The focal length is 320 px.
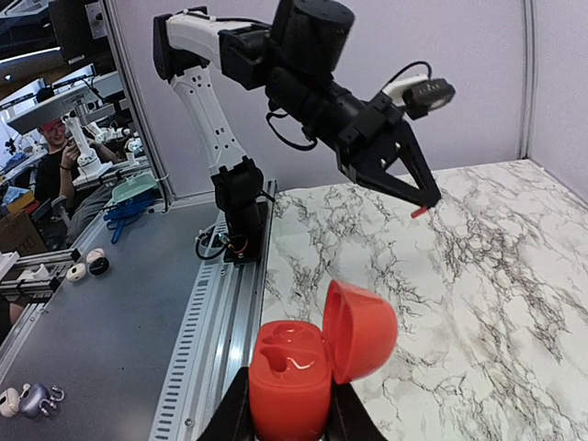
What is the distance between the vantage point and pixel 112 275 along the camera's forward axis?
0.596 m

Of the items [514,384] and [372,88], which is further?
[372,88]

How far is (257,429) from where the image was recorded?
7.1 centimetres

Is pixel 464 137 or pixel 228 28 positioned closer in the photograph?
pixel 228 28

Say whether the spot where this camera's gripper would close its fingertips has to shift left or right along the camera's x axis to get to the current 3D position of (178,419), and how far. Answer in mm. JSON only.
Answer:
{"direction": "left", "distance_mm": 133}

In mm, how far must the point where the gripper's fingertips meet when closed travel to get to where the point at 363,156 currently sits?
216

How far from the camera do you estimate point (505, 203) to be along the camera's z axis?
1.798 ft

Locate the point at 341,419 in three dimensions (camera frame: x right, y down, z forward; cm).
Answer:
(1.3, 4.8, 6.5)

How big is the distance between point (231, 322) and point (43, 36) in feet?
19.347

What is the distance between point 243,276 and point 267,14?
553 millimetres

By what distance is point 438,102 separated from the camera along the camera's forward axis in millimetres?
285

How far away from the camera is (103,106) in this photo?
2.557ft

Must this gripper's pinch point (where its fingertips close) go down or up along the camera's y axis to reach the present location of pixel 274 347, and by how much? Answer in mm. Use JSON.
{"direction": "up", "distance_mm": 17}

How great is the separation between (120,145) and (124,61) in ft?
1.997

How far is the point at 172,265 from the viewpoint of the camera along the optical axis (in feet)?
1.940

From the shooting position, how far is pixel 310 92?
286 millimetres

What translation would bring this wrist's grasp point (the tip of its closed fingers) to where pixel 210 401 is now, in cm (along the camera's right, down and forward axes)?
(-9.4, 17.3, 24.4)

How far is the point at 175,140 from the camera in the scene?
0.760 meters

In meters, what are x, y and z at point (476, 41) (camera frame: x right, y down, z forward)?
(0.471, -0.438, 0.602)

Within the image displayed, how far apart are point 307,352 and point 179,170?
799 millimetres

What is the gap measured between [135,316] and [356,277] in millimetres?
374

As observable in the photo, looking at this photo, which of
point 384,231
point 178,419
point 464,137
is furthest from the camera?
point 464,137

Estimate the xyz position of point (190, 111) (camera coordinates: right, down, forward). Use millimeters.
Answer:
(-168, -188, 518)

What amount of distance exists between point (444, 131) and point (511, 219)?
12.69 inches

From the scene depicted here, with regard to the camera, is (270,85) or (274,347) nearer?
(274,347)

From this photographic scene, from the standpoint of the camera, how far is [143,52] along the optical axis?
0.635m

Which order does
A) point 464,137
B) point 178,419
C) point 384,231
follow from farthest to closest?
point 464,137 → point 384,231 → point 178,419
